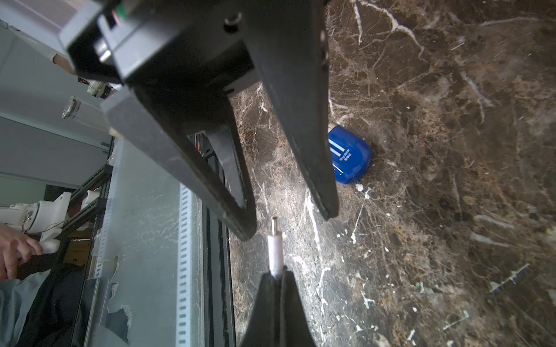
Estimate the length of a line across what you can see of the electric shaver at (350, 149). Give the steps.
Physical size ≈ 5.8 cm
Opposite edges: (347, 130), (356, 181)
Apparent size = sqrt((356 - 347)^2 + (181 - 130)^2) = 52 px
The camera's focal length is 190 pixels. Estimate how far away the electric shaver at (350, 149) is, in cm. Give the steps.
Depth = focal length * physical size / apparent size = 190 * 5.8 / 52 = 21.2 cm
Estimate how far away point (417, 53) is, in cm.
24.2
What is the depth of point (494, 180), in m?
0.176
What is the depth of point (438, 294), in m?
0.176
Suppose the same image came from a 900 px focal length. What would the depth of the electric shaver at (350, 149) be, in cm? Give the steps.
Depth = focal length * physical size / apparent size = 900 * 5.8 / 52 = 100.4 cm
